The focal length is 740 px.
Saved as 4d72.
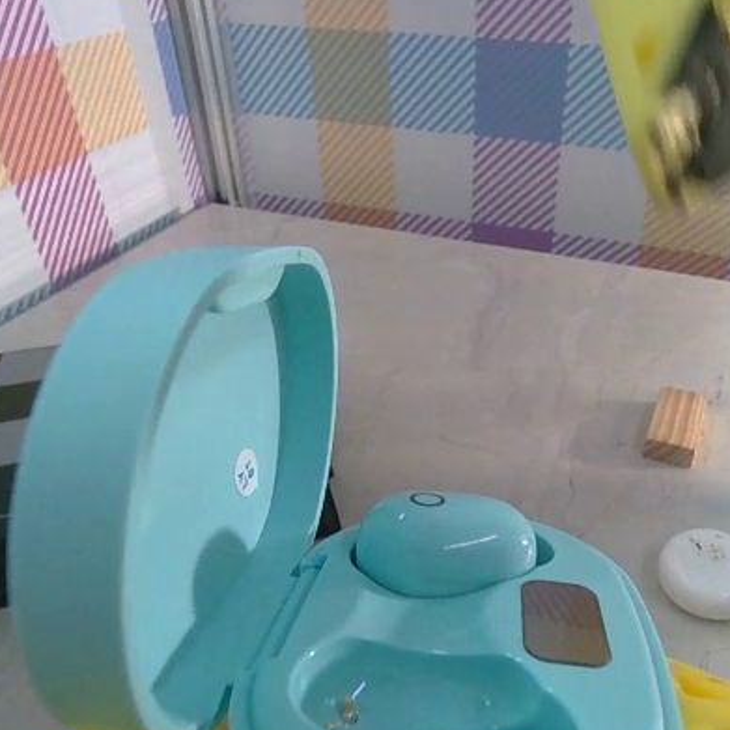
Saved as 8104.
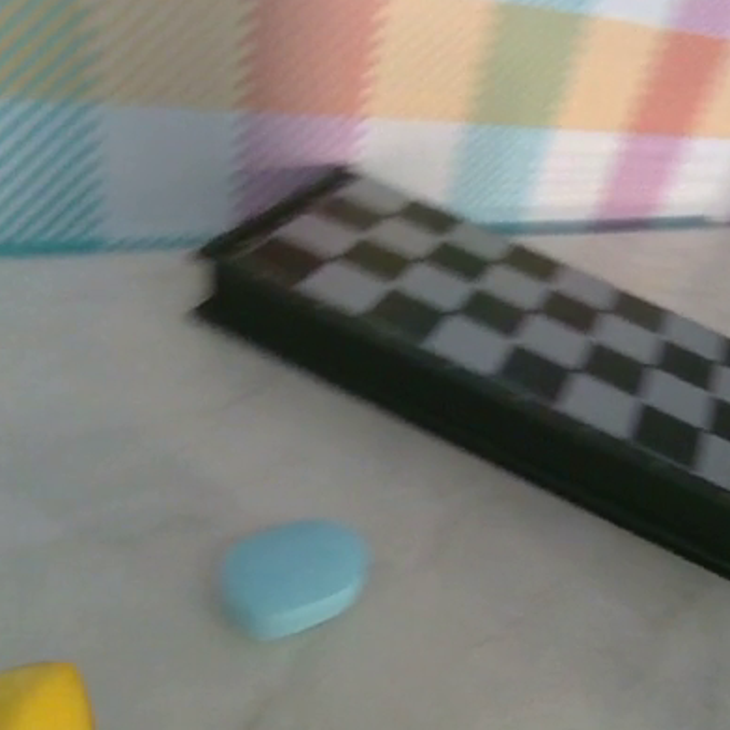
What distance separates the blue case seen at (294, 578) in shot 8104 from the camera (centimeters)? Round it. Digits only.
29
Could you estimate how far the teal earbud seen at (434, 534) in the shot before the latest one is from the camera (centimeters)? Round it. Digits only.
8
